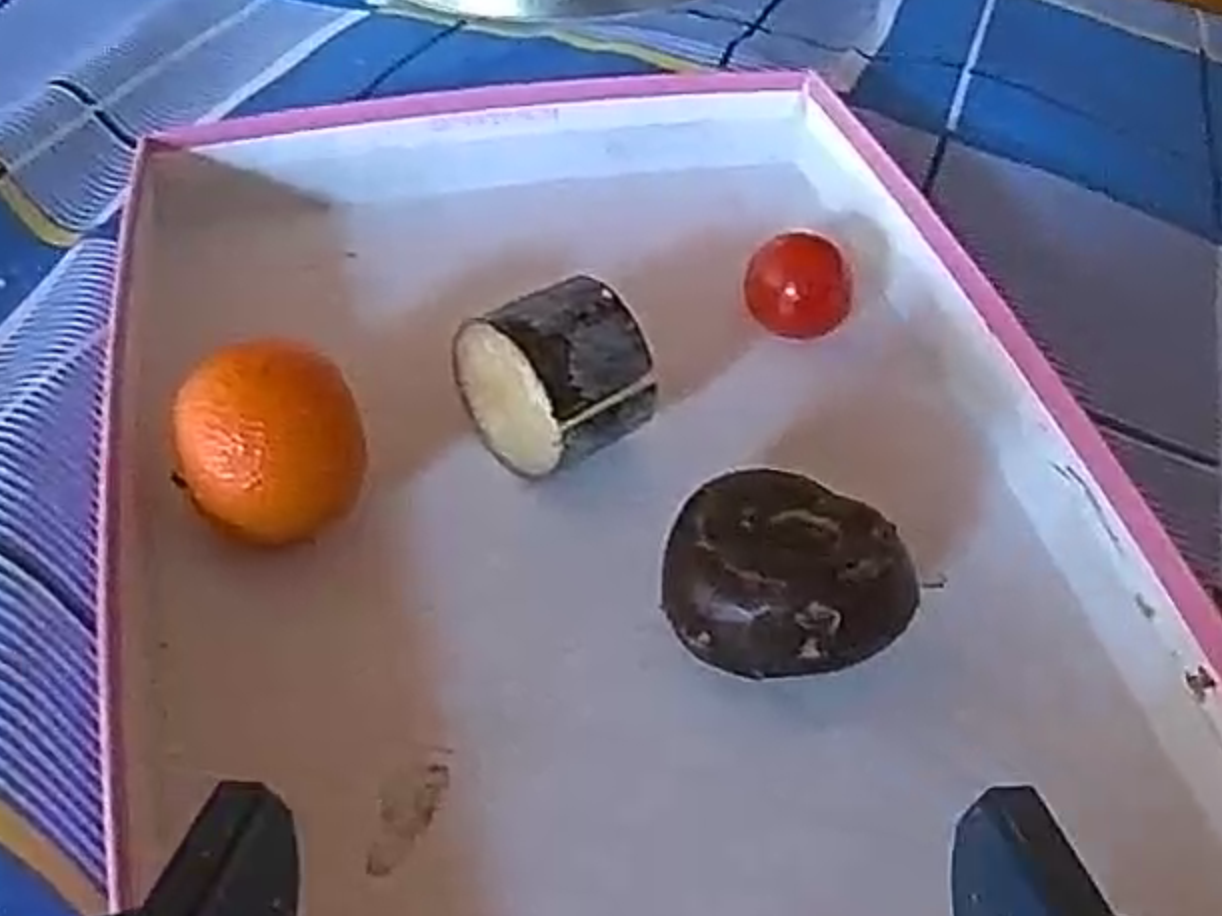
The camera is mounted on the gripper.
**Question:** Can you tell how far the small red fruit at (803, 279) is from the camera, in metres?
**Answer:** I'd estimate 0.283 metres.

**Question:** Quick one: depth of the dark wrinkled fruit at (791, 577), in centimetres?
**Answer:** I'd say 21.0 centimetres.

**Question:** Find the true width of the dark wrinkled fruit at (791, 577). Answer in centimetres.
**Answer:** That'd be about 4.5 centimetres.

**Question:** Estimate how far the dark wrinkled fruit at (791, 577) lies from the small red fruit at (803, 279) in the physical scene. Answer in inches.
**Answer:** About 3.8 inches, straight-line.

